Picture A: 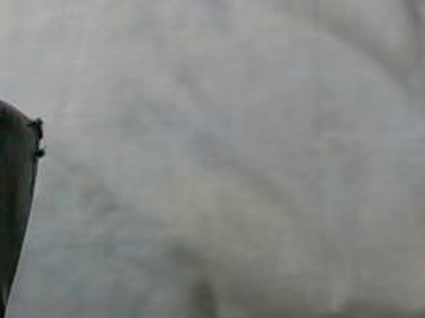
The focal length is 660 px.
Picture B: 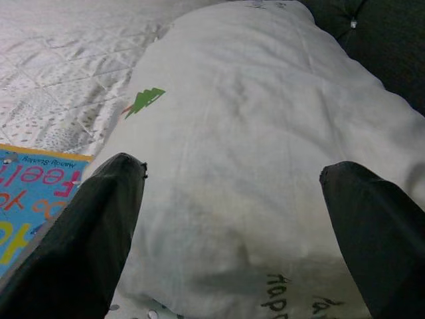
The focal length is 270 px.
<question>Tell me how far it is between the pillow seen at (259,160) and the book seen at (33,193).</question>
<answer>290 mm</answer>
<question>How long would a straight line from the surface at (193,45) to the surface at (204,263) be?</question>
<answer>239 mm</answer>
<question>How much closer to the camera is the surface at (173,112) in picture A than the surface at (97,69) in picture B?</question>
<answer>401 mm</answer>
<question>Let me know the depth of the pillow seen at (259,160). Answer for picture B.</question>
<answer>194 mm</answer>
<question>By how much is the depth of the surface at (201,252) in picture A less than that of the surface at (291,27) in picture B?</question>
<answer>137 mm</answer>
